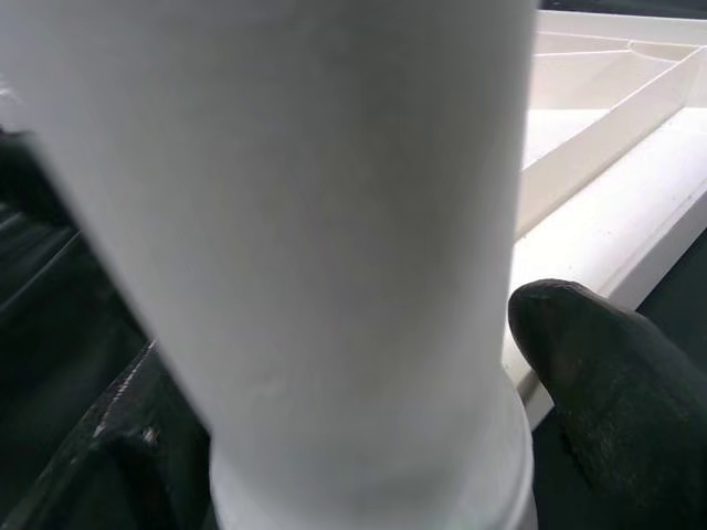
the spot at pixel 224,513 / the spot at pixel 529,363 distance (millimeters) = 58
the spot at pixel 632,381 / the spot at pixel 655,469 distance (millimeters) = 11
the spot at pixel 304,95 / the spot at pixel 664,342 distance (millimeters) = 74
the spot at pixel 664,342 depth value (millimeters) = 79
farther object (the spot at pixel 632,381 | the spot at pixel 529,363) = spot at pixel 529,363
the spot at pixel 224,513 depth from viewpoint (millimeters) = 64
